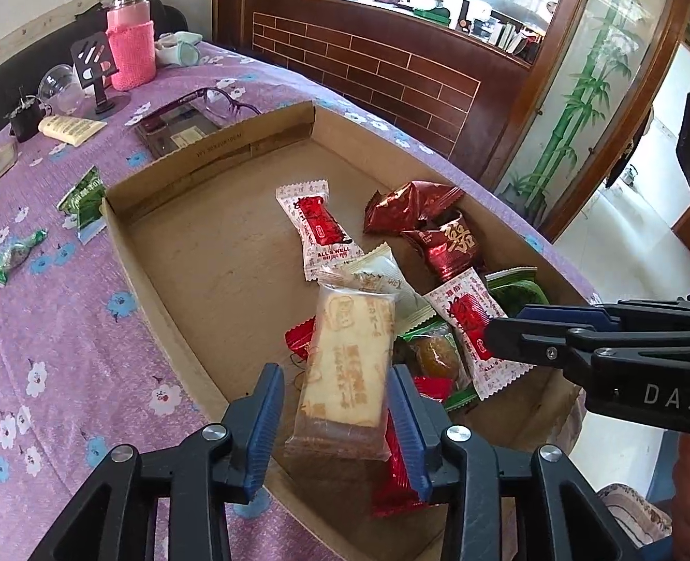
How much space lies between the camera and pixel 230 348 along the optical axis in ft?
0.547

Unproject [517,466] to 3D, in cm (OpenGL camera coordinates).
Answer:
(4.6, -4.8, -6.4)

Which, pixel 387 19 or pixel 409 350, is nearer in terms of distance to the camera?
pixel 409 350

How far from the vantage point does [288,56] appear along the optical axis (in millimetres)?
950

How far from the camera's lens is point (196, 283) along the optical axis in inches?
7.34

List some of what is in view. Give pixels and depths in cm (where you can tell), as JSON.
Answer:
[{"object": "green candy", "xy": [16, 253]}, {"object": "pink-sleeved bottle", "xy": [130, 43]}, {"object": "beige biscuit packet", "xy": [348, 372], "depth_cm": 13.7}, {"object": "clear cup", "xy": [58, 82]}, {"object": "phone stand", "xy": [97, 67]}, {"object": "dark flat case", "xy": [174, 131], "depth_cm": 27.2}]

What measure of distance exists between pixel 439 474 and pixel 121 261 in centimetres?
17.9

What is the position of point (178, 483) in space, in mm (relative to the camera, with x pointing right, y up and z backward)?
(-38, -46, -54)

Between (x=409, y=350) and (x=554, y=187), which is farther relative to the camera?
(x=554, y=187)

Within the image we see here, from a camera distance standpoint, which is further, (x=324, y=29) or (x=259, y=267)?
(x=324, y=29)

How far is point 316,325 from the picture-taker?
153 millimetres

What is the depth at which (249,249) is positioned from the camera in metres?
0.205

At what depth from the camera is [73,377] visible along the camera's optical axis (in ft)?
0.457

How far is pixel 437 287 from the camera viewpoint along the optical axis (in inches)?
7.43

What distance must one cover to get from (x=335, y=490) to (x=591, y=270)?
6.296 ft

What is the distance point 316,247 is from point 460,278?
0.090 m

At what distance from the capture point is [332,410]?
12.7cm

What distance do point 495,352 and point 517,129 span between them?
81.4cm
